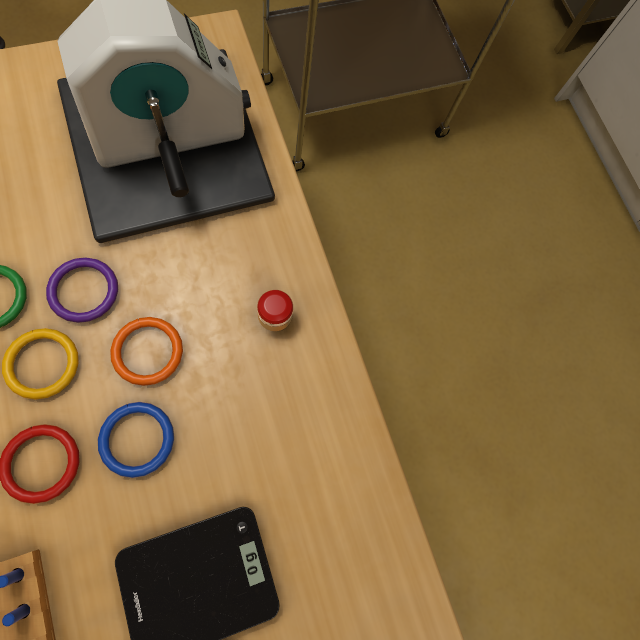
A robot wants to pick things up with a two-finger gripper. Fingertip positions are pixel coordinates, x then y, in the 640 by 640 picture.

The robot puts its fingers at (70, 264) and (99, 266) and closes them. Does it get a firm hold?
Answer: No

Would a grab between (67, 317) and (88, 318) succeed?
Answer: No

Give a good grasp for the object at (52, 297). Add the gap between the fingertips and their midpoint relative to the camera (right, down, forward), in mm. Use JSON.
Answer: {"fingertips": [[50, 319], [70, 302]], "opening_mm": 43, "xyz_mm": [-451, -16, 877]}

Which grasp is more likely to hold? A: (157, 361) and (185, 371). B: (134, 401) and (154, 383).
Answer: A

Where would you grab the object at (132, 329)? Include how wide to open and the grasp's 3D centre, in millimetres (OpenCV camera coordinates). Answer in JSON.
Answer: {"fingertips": [[115, 381], [134, 363]], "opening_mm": 43, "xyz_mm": [-332, 89, 858]}

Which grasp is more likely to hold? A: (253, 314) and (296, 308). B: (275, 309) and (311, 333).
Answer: A

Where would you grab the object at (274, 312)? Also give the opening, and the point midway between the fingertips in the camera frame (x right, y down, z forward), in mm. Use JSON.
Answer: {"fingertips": [[251, 309], [298, 312]], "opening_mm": 83, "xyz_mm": [-79, -15, 887]}

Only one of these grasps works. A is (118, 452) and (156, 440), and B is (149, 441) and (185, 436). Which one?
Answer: B

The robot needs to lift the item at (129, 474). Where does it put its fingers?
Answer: [[142, 421], [150, 396]]

